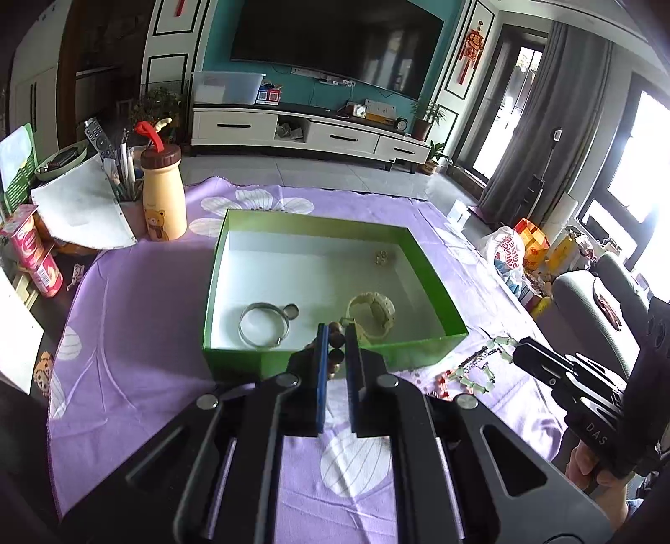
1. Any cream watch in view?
yes
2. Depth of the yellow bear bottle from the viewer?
0.290m
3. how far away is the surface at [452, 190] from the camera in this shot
2.408m
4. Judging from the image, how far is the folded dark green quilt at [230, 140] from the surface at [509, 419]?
I can't see the folded dark green quilt here.
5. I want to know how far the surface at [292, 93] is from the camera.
1.701m
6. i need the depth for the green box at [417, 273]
0.368m
